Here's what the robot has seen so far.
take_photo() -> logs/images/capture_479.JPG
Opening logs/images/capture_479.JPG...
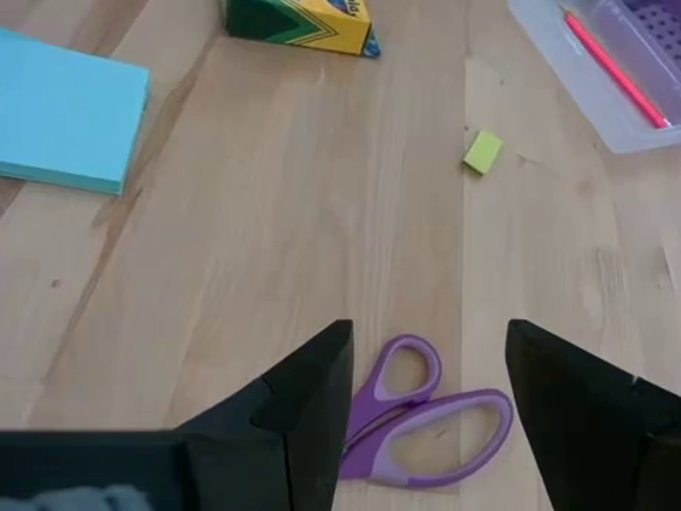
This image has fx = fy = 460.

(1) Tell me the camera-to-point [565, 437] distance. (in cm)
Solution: Around 7.5 centimetres
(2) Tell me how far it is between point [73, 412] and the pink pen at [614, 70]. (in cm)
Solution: Around 52.9 centimetres
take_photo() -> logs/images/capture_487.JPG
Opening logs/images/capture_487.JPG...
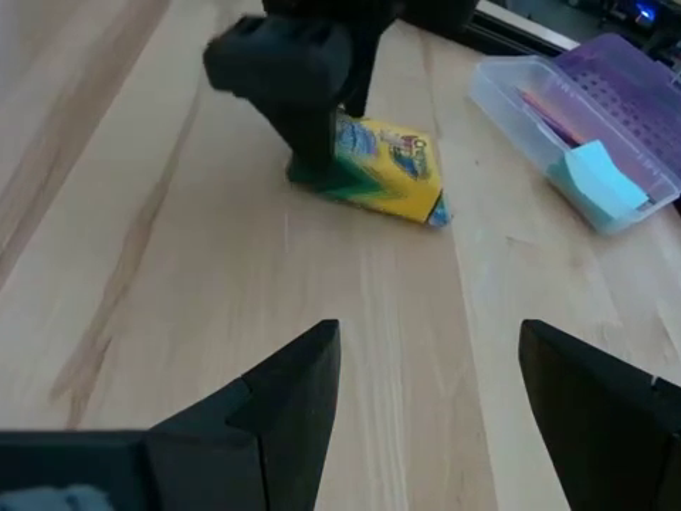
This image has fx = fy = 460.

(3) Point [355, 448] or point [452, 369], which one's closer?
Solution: Point [355, 448]
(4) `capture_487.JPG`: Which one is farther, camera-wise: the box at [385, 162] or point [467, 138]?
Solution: Point [467, 138]
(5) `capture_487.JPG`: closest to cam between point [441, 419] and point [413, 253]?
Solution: Point [441, 419]
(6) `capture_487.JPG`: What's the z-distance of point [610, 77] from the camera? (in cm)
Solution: Around 54.5 centimetres
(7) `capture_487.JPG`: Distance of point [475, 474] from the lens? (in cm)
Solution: Around 22.2 centimetres
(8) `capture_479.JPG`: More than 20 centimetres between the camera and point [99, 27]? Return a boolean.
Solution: True
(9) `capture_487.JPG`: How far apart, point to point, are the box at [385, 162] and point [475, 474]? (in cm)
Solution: Around 18.4 centimetres
